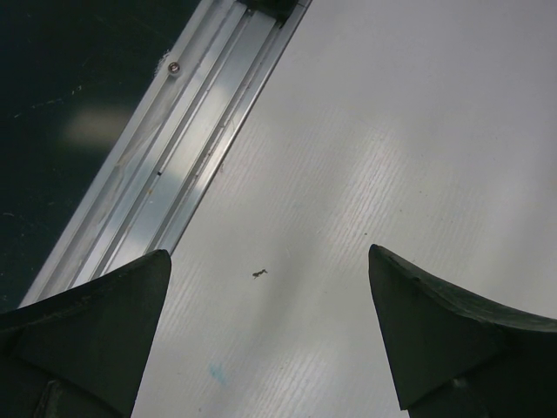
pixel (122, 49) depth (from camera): 11.9 inches
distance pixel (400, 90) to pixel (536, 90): 4.7 inches
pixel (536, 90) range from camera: 11.7 inches
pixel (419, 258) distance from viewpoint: 11.0 inches
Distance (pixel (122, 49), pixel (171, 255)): 7.4 inches
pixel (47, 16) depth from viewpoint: 12.0 inches
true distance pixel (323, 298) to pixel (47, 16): 13.6 inches
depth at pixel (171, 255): 11.1 inches
